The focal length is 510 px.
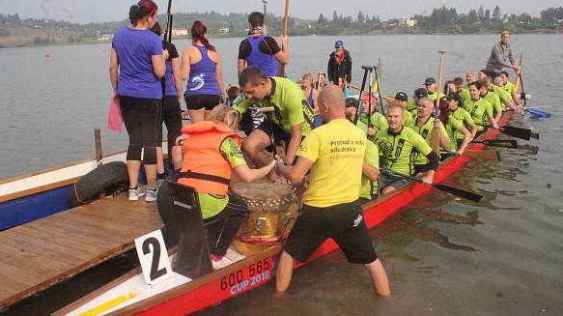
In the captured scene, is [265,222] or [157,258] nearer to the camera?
[157,258]

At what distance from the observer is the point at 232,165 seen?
4.87m

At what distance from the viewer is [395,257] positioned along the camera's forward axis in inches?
266

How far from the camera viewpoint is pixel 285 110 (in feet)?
20.2

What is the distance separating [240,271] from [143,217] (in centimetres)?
173

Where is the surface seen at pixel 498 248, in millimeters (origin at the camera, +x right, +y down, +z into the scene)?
(3011, 1258, 7058)

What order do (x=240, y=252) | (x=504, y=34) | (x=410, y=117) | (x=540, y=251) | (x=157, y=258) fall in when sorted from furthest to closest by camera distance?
(x=504, y=34) > (x=410, y=117) > (x=540, y=251) > (x=240, y=252) > (x=157, y=258)

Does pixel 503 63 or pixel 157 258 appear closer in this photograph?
pixel 157 258

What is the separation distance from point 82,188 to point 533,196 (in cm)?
763

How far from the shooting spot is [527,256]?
680 cm

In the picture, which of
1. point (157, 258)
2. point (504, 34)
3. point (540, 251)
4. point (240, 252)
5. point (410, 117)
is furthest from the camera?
point (504, 34)

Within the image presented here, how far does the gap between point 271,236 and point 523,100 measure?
52.8 ft

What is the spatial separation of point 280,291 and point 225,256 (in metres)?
0.69

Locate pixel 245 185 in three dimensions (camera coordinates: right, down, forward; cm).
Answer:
(-43, 32, 609)

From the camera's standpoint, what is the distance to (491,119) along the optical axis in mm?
12003

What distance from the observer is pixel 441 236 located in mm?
7505

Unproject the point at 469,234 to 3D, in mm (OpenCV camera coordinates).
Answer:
(2802, 1135, 7577)

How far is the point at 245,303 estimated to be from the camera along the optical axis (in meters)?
5.39

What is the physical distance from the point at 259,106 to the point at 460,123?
5158 millimetres

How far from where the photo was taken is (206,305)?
15.9ft

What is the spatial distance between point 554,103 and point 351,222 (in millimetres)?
19849

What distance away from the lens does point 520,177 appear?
10466 mm

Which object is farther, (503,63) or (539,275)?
(503,63)
